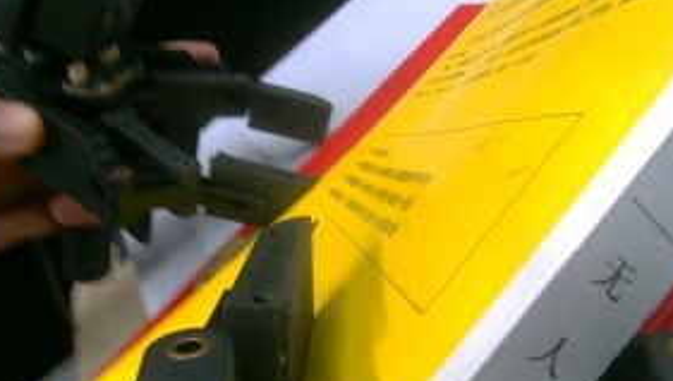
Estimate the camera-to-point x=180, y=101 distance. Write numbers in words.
twenty-four centimetres
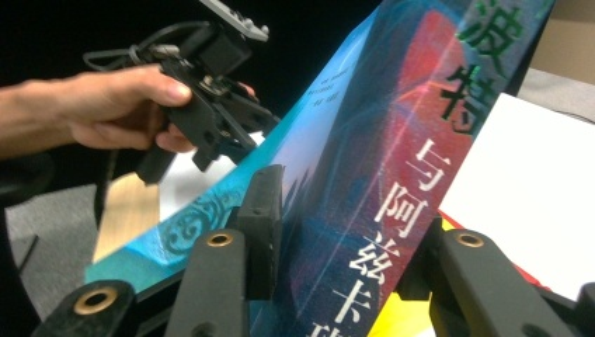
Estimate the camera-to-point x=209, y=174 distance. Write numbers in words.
thirty-three centimetres
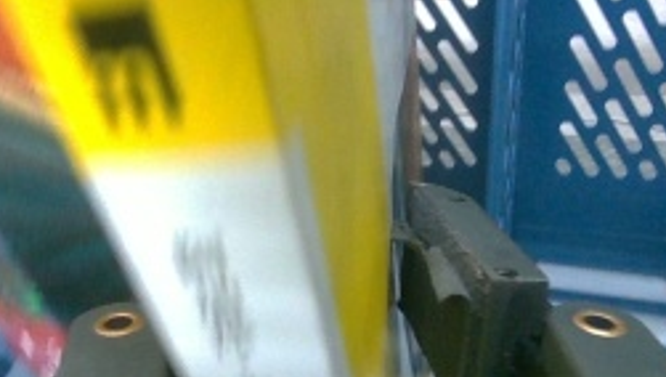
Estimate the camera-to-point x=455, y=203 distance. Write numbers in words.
ten centimetres
